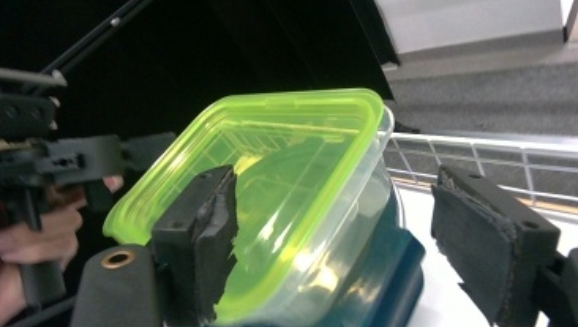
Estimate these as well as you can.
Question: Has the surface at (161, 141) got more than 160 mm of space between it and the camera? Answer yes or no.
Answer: yes

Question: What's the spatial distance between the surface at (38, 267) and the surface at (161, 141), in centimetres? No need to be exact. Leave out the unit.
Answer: 14

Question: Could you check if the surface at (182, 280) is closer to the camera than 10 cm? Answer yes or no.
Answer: yes

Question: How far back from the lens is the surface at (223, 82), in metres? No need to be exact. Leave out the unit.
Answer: 1.33

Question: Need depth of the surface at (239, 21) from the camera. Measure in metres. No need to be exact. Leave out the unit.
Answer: 1.32

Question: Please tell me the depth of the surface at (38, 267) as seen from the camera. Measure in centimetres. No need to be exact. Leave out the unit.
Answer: 27

